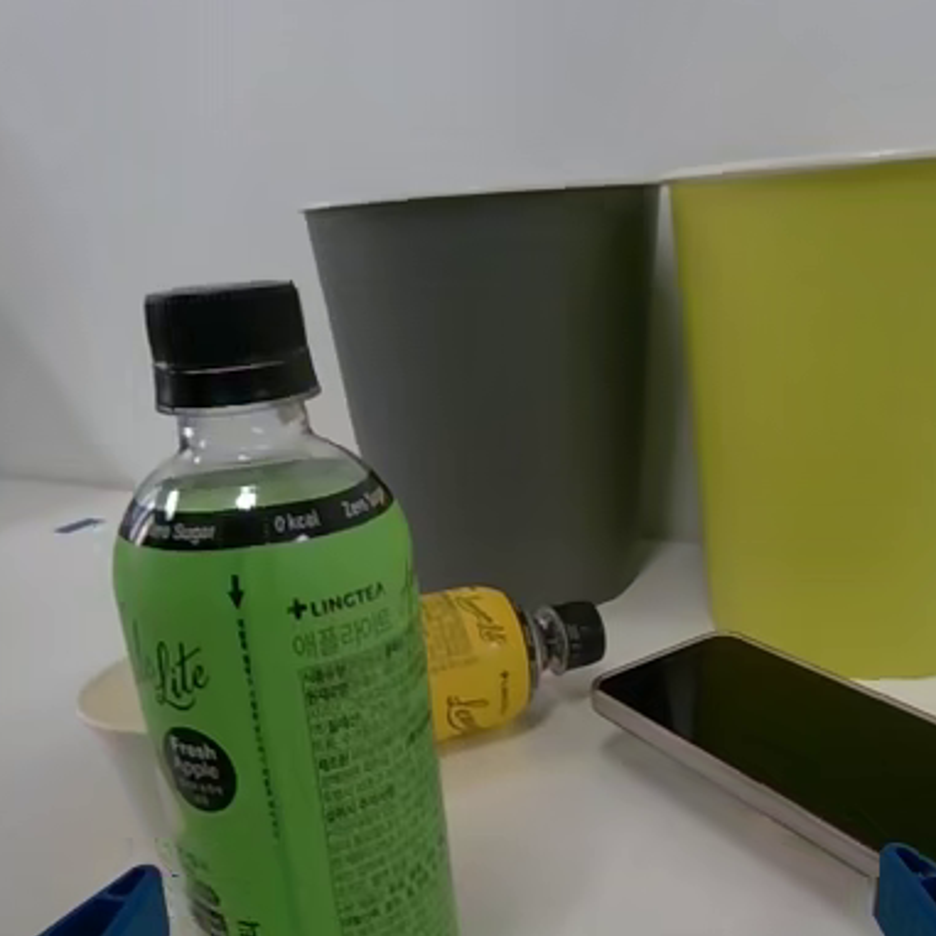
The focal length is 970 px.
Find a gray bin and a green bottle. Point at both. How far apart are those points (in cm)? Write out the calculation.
Gray bin: pixel (487, 384), depth ≈ 49.1 cm
Green bottle: pixel (305, 802), depth ≈ 19.9 cm
Difference across the image ≈ 15.5 cm
Depth difference = 49.1 - 19.9 = 29.2 cm
Distance = sqrt(difference across the image^2 + depth difference^2) = sqrt(15.5^2 + 29.2^2) = 33.1 cm
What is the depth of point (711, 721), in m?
0.359
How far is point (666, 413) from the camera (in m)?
0.629
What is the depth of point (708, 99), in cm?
54.9
